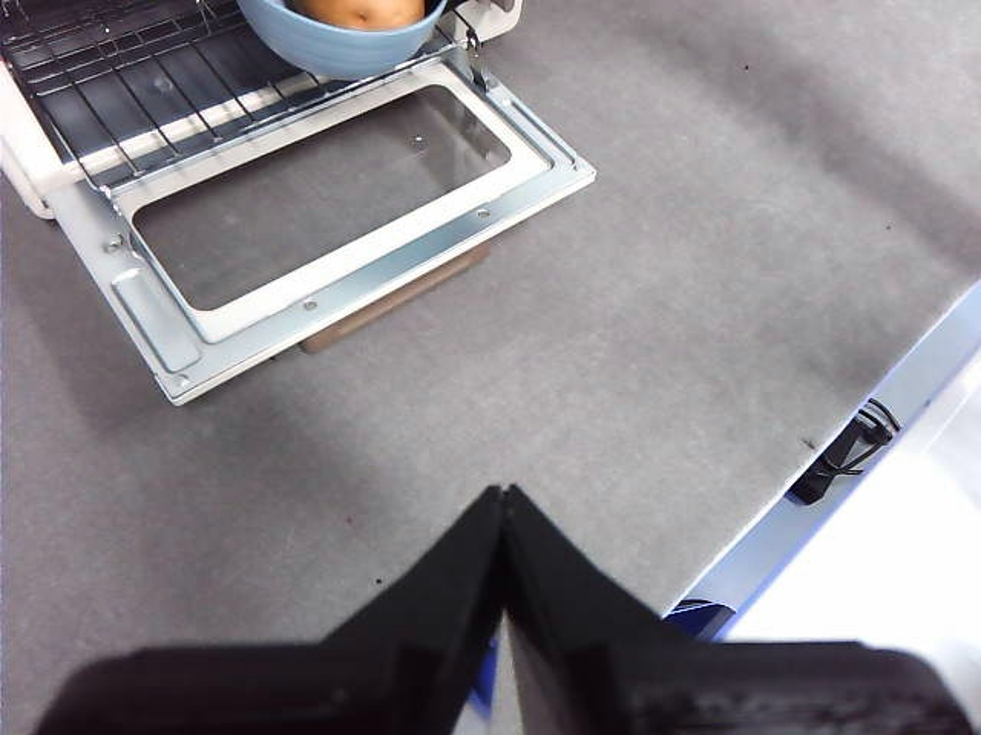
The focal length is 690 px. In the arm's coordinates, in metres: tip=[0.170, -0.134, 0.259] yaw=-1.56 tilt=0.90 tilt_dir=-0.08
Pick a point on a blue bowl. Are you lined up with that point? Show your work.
Blue bowl: pixel (318, 46)
Spot straight below the gripper: (452, 693)
Gap right in the image ≈ -0.090 m
Gap up in the image ≈ 0.326 m
Image right, in the arm's axes = (cos(yaw), sin(yaw)) = (cos(-1.56), sin(-1.56)) = (0.011, -1.000)
Image up, in the arm's axes = (-sin(yaw), cos(yaw)) = (1.000, 0.011)
Move = gap right × image right + gap up × image up = -0.090 × (0.011, -1.000) + 0.326 × (1.000, 0.011) = (0.325, 0.094) m
Target = tip + move = (0.170, -0.134) + (0.325, 0.094) = (0.495, -0.040) m
Length of the move = √(0.325² + 0.094²) = 0.338 m
Lined up (within 0.02 m)? 0.338 ≥ 0.02, so no
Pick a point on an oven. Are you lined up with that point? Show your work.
Oven: pixel (247, 199)
Spot straight below the gripper: (452, 693)
Gap right in the image ≈ -0.146 m
Gap up in the image ≈ 0.299 m
Image right, in the arm's axes = (cos(yaw), sin(yaw)) = (cos(-1.56), sin(-1.56)) = (0.011, -1.000)
Image up, in the arm's axes = (-sin(yaw), cos(yaw)) = (1.000, 0.011)
Move = gap right × image right + gap up × image up = -0.146 × (0.011, -1.000) + 0.299 × (1.000, 0.011) = (0.297, 0.149) m
Target = tip + move = (0.170, -0.134) + (0.297, 0.149) = (0.467, 0.015) m
Length of the move = √(0.297² + 0.149²) = 0.332 m
Lined up (within 0.02 m)? 0.332 ≥ 0.02, so no
